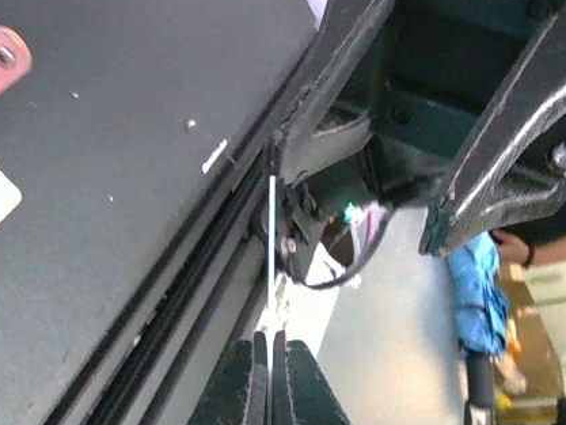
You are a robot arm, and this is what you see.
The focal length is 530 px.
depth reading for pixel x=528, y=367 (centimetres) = 361
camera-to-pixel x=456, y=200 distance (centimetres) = 10
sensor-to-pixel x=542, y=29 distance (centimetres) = 12
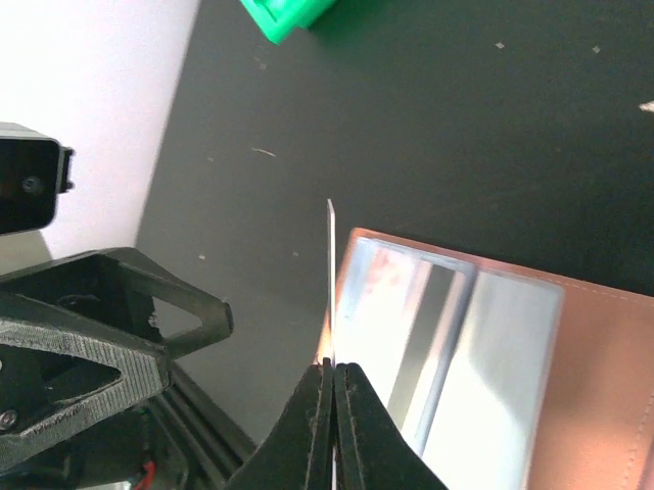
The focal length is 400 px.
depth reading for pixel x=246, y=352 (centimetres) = 32
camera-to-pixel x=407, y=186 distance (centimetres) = 23
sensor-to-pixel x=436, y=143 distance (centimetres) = 22
